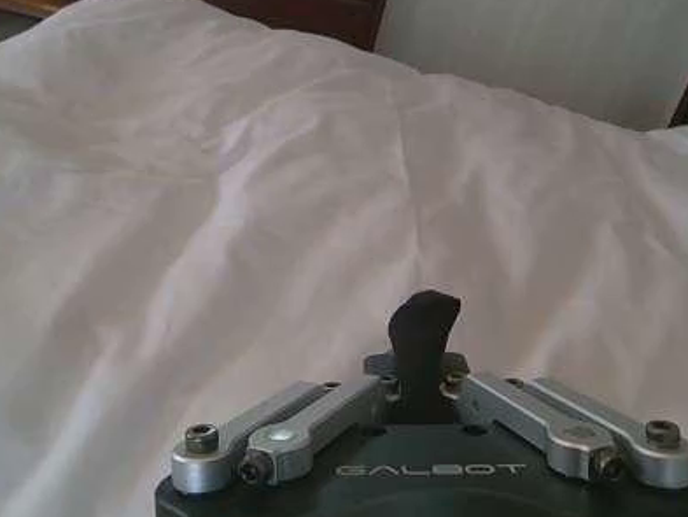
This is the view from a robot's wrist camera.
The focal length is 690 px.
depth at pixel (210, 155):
701 millimetres
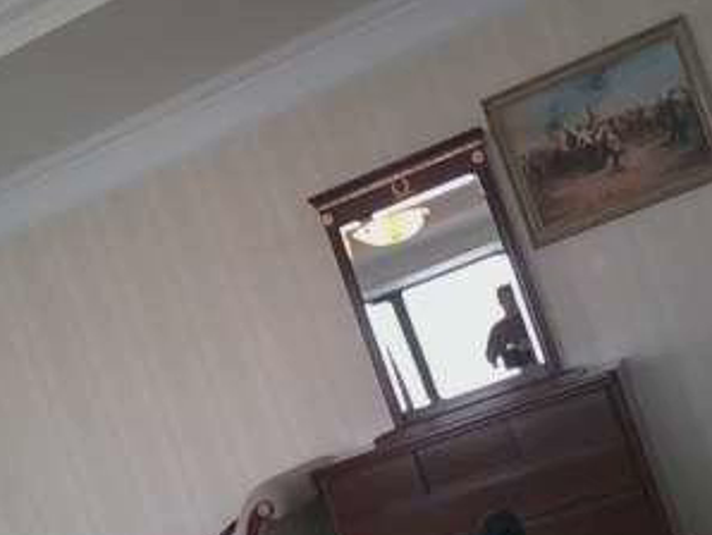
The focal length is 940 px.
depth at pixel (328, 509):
3366 millimetres
